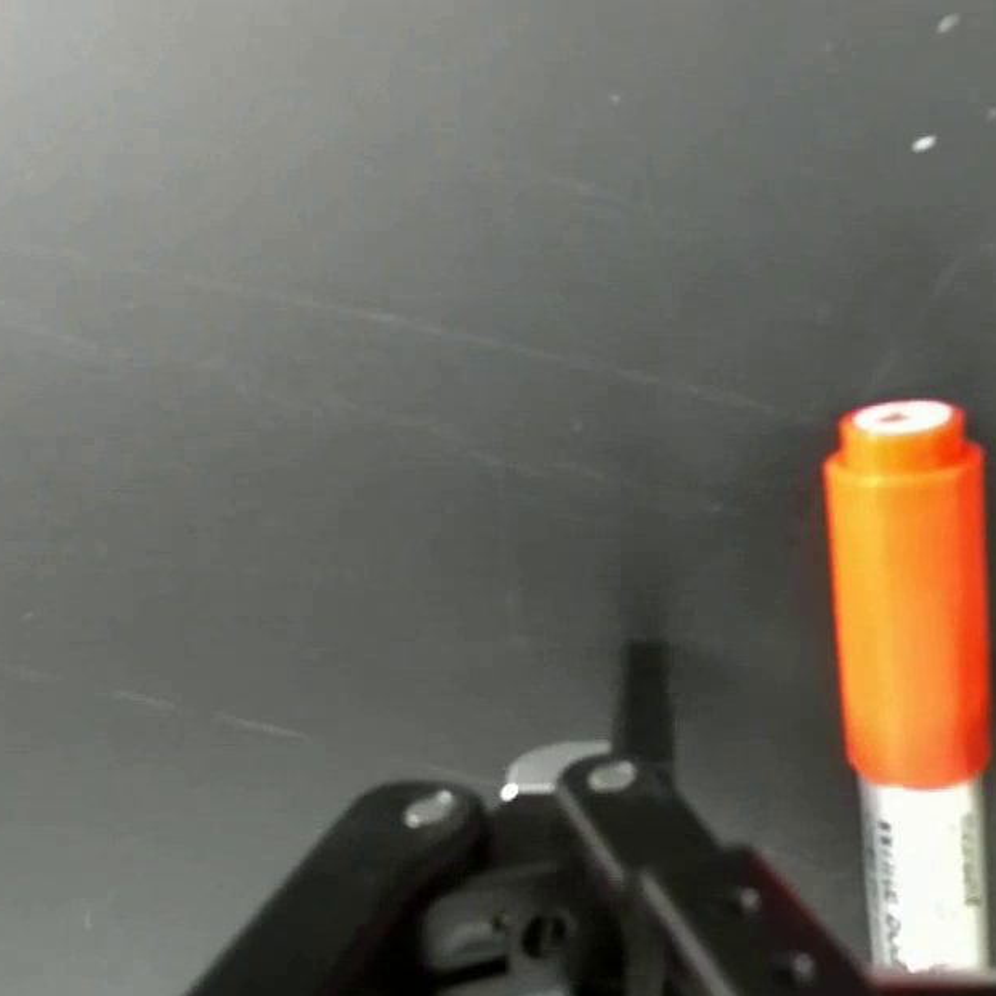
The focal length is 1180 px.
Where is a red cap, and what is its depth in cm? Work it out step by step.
Location: (908, 594)
Edges: (901, 401), (918, 787)
Size in pixels = √((918 − 901)² + (787 − 401)²) = 386 px
Actual size ≈ 5.1 cm
Depth = focal length × actual size / size in pixels = 1180 × 5.1 / 386 = 15.6 cm
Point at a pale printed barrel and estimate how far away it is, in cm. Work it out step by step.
Location: (927, 874)
Edges: (864, 877), (986, 873)
Size in pixels = √((986 − 864)² + (877 − 873)²) = 122 px
Actual size ≈ 1.7 cm
Depth = focal length × actual size / size in pixels = 1180 × 1.7 / 122 = 16.4 cm
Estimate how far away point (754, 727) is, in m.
0.175
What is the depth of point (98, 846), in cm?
19.0
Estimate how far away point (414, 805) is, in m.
0.115
